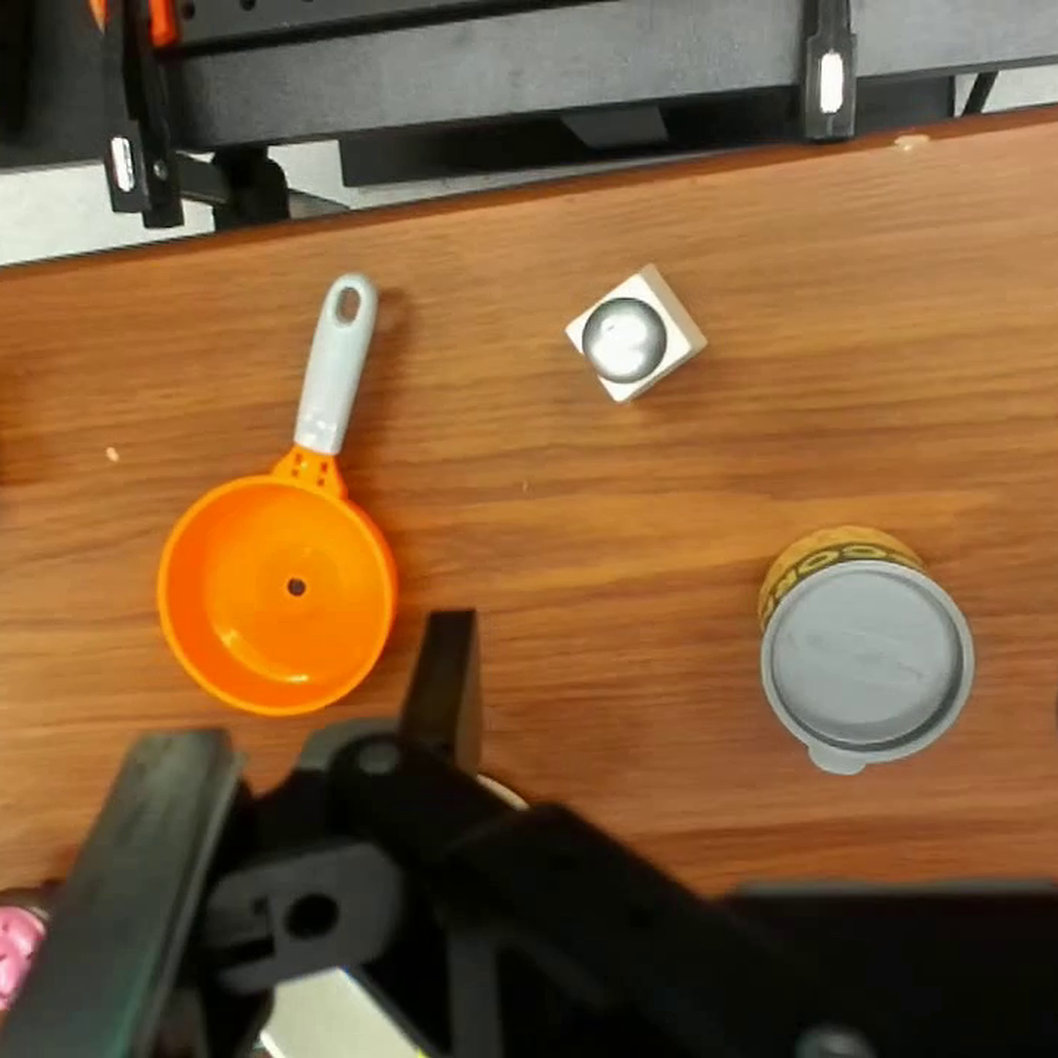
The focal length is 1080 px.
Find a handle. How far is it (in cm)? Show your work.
Location: (344, 325)
Edges: (312, 449), (359, 273)
Size in the image = √((359 − 312)² + (449 − 273)²) = 182 px
Physical size ≈ 6.4 cm
Distance = focal length × physical size / size in the image = 1080 × 6.4 / 182 = 38.0 cm
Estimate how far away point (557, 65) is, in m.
0.417
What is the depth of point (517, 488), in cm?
40.6
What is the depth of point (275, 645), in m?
0.426
